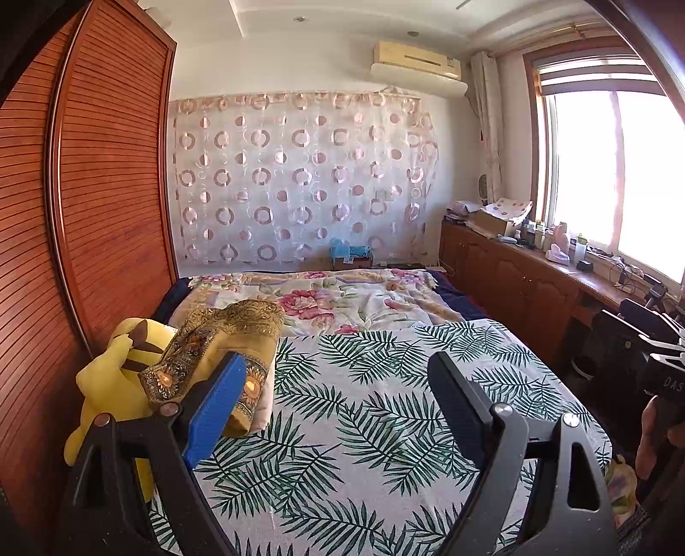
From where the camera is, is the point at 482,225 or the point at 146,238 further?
the point at 482,225

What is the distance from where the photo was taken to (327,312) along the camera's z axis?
109.7cm

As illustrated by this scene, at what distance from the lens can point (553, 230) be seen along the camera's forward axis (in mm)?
1268

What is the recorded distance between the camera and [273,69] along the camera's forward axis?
1.526m

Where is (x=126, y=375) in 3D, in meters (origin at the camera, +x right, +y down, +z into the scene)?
(-0.440, 0.182, 0.401)

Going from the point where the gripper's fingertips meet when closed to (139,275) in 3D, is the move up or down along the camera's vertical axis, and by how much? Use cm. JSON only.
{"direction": "up", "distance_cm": 8.8}

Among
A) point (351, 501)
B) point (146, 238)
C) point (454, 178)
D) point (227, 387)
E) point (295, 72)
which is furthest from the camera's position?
point (454, 178)

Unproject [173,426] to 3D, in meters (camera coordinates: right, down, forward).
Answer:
(-0.053, 0.045, 0.065)

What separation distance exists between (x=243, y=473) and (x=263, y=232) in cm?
195.3

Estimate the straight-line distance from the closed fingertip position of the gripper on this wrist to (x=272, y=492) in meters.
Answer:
0.239

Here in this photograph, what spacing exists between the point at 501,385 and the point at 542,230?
165.3 centimetres

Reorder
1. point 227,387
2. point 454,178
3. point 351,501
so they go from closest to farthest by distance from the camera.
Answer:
point 227,387 < point 351,501 < point 454,178

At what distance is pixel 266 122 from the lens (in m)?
1.692

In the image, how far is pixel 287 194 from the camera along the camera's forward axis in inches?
76.41

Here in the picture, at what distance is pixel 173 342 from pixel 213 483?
0.258 meters

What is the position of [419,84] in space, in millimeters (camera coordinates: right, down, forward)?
(683, -1673, 1597)

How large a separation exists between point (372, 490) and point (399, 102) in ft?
7.787

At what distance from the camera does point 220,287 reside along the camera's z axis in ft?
4.056

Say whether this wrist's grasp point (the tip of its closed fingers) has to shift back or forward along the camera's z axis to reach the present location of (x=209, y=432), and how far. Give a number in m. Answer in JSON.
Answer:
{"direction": "back", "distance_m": 0.057}

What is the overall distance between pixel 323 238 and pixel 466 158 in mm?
1517

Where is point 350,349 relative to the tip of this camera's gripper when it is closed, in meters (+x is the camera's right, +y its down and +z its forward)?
(0.028, 0.080, 0.360)

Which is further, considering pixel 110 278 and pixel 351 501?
pixel 110 278

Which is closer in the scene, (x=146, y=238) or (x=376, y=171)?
(x=146, y=238)

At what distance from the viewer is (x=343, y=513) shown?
211 millimetres

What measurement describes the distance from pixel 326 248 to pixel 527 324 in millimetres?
1604

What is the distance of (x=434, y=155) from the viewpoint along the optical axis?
1.954m

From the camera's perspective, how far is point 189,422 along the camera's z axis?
0.217 ft
